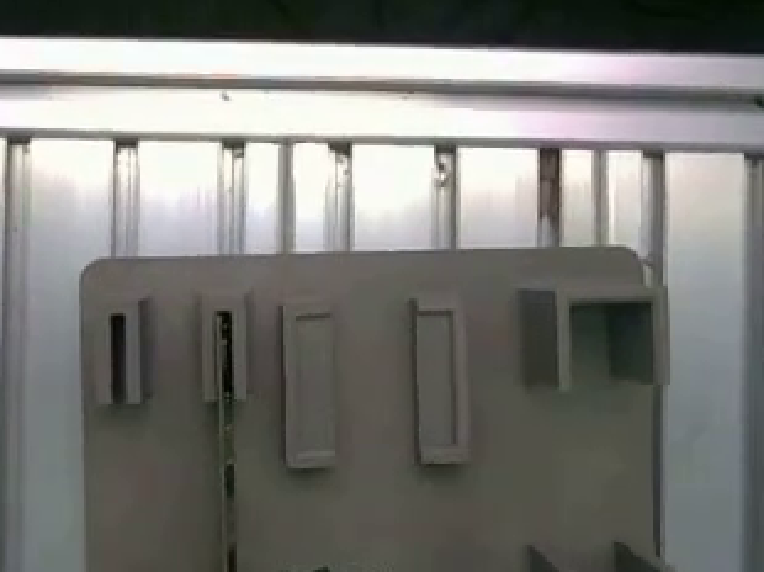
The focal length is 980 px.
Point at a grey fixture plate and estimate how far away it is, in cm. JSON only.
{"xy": [442, 410], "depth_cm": 34.7}
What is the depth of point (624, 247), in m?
0.362
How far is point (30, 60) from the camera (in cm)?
36.0
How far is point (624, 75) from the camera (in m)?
0.368
